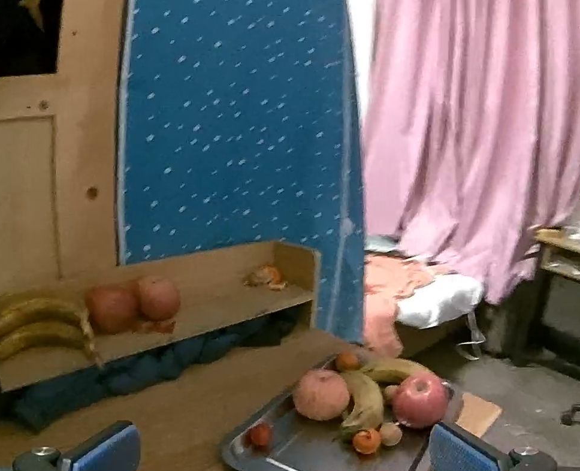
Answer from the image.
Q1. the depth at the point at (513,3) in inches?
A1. 85.0

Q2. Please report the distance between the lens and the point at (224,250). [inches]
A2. 29.9

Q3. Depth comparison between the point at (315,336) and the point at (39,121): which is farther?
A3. point at (315,336)

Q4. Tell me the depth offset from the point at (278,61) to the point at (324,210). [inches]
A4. 5.1

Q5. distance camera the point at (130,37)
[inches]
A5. 22.9

